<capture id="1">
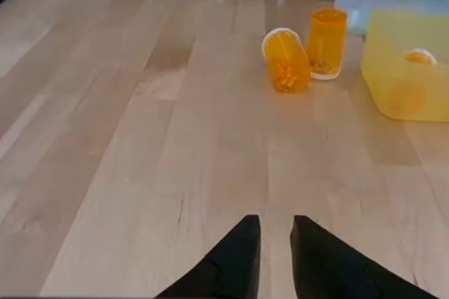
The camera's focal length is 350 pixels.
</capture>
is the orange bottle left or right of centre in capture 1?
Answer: right
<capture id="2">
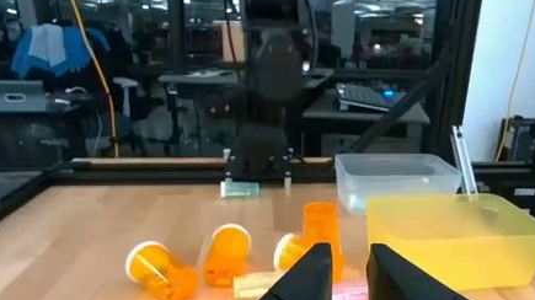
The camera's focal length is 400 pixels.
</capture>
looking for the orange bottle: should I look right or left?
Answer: left
